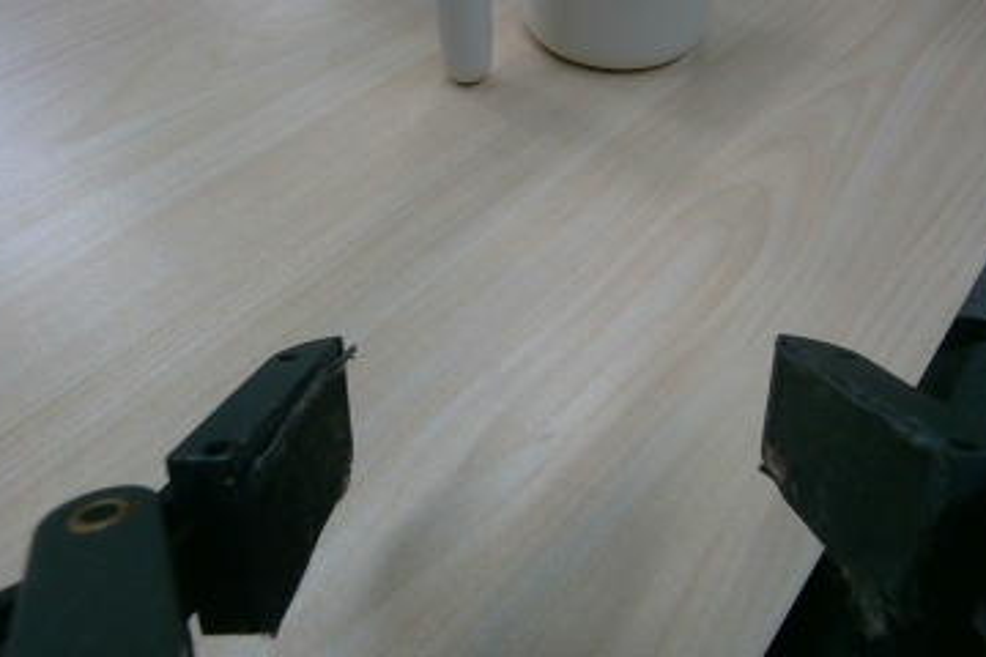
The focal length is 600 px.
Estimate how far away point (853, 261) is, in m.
0.169
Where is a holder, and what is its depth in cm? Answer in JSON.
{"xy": [464, 42], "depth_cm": 19.6}
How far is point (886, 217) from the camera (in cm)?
17.9
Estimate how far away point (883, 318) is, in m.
0.157
